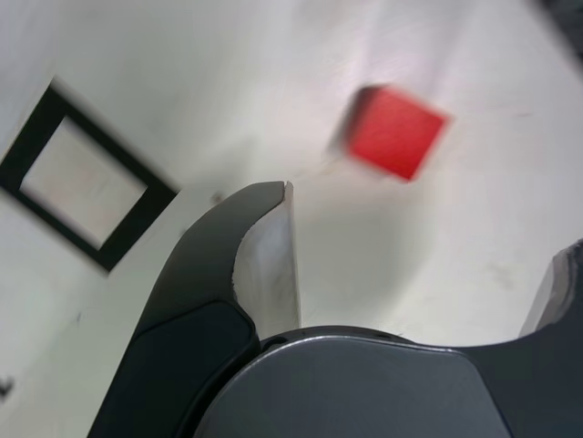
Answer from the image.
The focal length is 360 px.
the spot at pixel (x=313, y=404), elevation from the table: 19.5 cm
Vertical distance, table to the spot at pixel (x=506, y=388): 19.2 cm
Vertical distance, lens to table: 23.5 cm
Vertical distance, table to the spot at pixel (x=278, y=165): 0.0 cm
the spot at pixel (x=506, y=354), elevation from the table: 18.7 cm
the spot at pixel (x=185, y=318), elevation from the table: 17.7 cm
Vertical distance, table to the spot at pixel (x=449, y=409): 19.6 cm
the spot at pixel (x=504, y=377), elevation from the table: 19.1 cm
